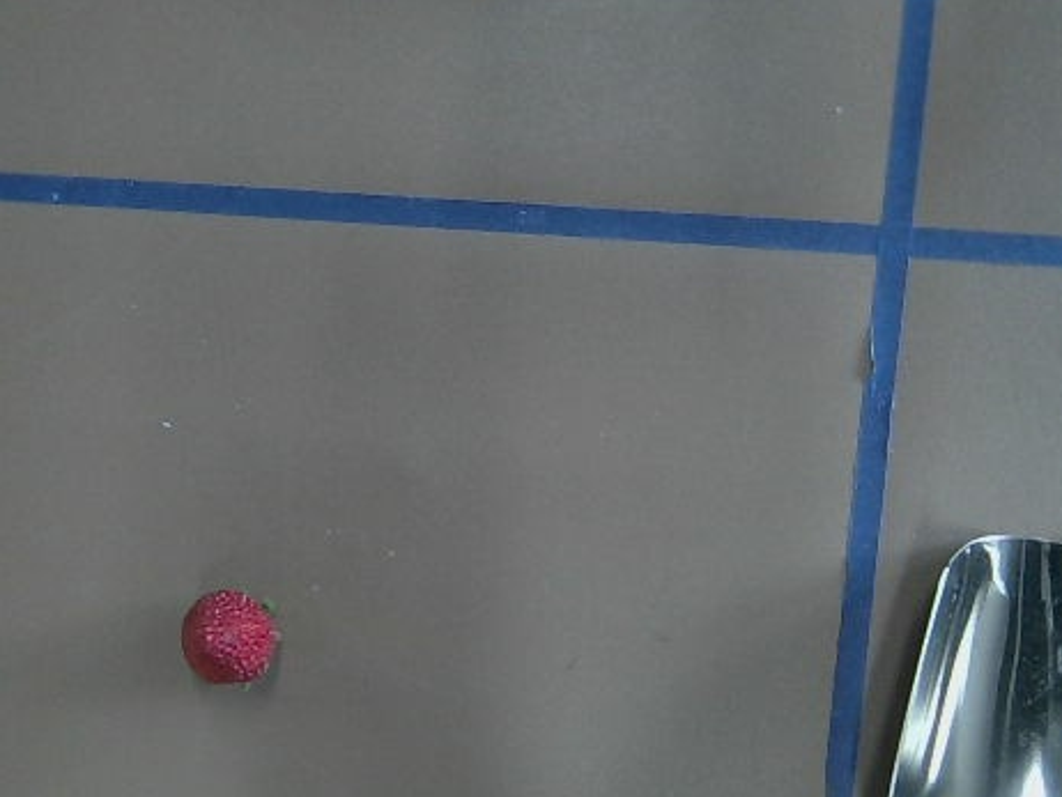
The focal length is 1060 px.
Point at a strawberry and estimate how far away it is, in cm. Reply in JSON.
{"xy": [228, 635], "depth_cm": 34.7}
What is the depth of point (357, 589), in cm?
36.9
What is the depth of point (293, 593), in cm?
37.1
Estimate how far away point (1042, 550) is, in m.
0.343
